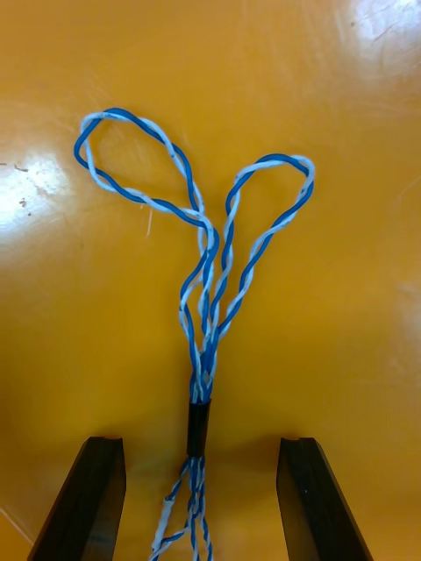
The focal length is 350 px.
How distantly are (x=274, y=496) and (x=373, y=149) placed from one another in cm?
10.6

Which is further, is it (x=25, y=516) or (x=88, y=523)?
(x=25, y=516)

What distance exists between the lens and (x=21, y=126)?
7.3 cm

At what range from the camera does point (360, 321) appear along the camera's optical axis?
9.0 centimetres

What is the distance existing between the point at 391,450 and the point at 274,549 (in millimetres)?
54

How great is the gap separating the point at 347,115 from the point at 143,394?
8.6 cm

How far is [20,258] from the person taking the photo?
0.084 metres

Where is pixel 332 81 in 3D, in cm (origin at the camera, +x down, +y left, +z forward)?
(-4.1, -2.7, 7.1)

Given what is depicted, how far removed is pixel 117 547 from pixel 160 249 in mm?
108

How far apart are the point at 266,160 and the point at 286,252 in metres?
0.022

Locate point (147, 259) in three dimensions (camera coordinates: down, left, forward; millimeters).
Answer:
(-5, 13, 84)

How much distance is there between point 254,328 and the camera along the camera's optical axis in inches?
3.54

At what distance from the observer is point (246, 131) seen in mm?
74

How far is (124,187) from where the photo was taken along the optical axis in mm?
77

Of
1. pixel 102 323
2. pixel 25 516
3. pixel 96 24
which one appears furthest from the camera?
pixel 25 516

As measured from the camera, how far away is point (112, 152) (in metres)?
0.075

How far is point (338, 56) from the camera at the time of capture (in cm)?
7.0

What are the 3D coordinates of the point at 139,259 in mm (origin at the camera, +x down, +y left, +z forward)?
(-5, 15, 84)

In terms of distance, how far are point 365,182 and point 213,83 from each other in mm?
40

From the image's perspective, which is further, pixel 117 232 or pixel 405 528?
pixel 405 528

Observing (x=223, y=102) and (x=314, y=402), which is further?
(x=314, y=402)

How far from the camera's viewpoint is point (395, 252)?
0.274 ft

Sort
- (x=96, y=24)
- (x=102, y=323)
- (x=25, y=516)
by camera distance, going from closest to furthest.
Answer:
(x=96, y=24)
(x=102, y=323)
(x=25, y=516)
